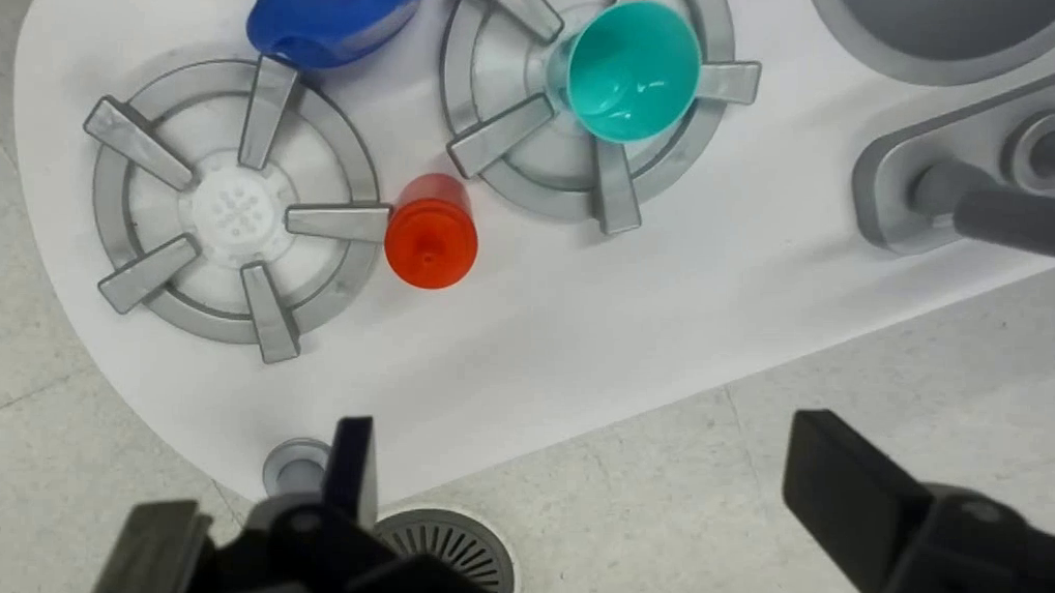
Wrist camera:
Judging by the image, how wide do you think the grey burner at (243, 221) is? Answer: 130 mm
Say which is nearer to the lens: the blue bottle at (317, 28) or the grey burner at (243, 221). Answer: the blue bottle
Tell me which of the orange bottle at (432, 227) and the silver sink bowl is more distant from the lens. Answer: the silver sink bowl
